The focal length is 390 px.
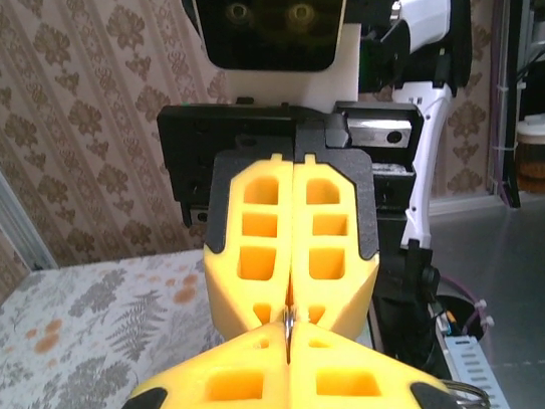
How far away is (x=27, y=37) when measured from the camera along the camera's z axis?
681 mm

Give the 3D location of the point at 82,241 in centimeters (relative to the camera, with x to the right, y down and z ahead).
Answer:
(-43.9, 8.6, 91.0)

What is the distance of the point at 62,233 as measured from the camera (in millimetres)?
903

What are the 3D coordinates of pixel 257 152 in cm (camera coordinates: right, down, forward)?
(-0.5, -1.8, 13.6)

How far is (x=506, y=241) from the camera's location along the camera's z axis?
0.637 m

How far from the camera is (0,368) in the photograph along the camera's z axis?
637 mm

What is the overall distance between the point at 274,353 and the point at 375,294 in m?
0.423

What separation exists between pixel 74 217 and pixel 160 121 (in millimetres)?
838

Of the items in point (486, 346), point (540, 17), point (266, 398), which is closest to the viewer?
point (266, 398)

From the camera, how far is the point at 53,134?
773 millimetres

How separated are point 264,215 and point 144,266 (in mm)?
739

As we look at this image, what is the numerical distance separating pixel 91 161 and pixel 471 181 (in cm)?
76.2

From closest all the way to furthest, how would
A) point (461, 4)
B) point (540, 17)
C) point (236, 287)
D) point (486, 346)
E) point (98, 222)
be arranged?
point (236, 287) < point (461, 4) < point (486, 346) < point (540, 17) < point (98, 222)

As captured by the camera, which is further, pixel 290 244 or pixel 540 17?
pixel 540 17

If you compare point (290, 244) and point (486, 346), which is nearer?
point (290, 244)

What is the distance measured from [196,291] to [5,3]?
0.585 m

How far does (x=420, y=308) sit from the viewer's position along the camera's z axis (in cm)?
47.2

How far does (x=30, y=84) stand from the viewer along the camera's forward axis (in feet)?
2.375

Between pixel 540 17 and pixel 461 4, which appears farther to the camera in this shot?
pixel 540 17

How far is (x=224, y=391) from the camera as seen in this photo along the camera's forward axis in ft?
0.245

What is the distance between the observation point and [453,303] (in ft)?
1.813

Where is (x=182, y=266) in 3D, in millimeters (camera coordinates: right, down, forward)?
(-177, 122, 771)
